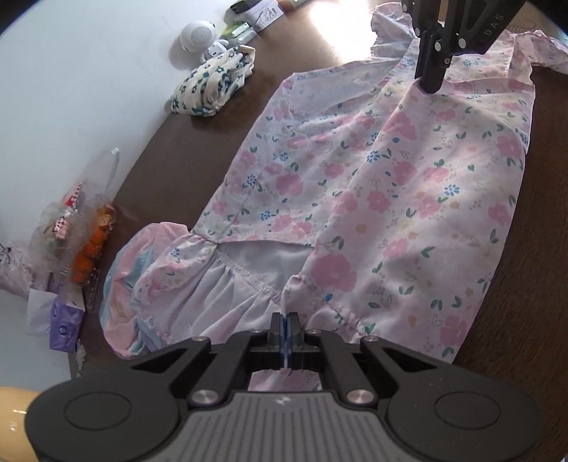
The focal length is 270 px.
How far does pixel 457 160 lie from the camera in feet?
0.452

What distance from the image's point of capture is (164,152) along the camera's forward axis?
43.9 cm

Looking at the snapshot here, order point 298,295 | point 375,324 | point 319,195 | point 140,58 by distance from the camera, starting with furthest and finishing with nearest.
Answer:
point 140,58 → point 319,195 → point 298,295 → point 375,324

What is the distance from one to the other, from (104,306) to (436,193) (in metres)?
0.449

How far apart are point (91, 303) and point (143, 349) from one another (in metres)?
0.297

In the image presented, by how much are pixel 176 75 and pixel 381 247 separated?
62.3cm

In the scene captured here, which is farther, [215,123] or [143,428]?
[215,123]

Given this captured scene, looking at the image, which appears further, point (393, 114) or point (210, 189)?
point (210, 189)

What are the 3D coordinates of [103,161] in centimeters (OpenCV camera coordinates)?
(-35.3, -18.3, 40.6)

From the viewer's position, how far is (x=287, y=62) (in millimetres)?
328

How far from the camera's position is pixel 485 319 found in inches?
4.76

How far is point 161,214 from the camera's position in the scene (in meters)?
0.358

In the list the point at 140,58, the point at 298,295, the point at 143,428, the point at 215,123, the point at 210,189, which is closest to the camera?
the point at 143,428

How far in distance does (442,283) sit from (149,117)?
2.139ft

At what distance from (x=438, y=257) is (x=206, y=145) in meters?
0.342

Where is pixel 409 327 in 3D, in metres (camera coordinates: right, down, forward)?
(0.064, 0.038, 0.122)

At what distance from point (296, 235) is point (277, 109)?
140mm

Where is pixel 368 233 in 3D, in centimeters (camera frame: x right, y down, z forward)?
(5.3, -1.3, 16.1)

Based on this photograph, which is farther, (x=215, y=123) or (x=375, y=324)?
(x=215, y=123)

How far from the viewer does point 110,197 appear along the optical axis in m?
0.539

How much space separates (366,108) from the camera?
0.212 meters

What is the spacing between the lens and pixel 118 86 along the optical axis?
0.415 m

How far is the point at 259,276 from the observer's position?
0.680 ft
